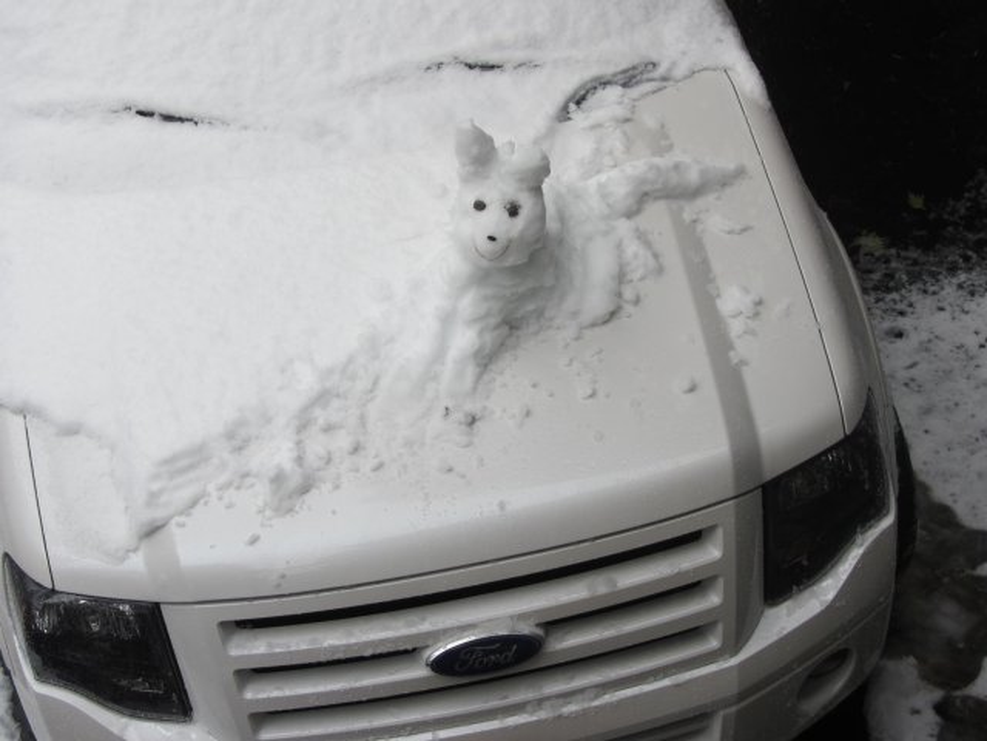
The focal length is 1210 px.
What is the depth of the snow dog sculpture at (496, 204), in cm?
205.9
